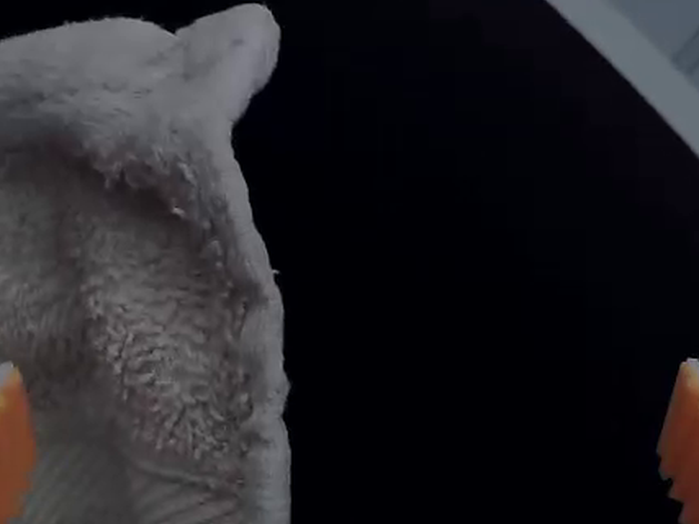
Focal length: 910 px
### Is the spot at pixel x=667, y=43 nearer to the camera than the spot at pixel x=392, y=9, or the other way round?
The spot at pixel x=392, y=9

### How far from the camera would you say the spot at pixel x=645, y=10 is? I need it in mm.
3263 millimeters

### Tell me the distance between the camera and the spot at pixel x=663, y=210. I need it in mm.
511 millimeters

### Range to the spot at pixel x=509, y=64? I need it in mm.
520 millimeters

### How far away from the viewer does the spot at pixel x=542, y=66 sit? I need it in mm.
553 millimeters

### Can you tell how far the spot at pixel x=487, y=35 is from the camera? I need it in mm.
532 millimeters

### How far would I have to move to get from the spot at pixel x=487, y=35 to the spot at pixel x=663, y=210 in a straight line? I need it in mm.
151 millimeters

